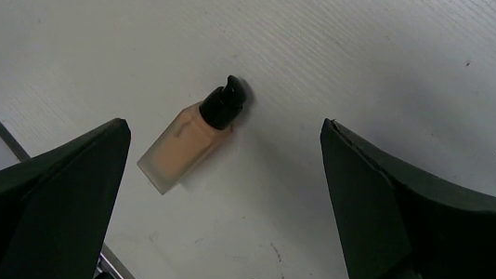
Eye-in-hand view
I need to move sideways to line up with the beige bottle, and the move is 2 cm to the left.
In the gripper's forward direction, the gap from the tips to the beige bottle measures 5 cm.
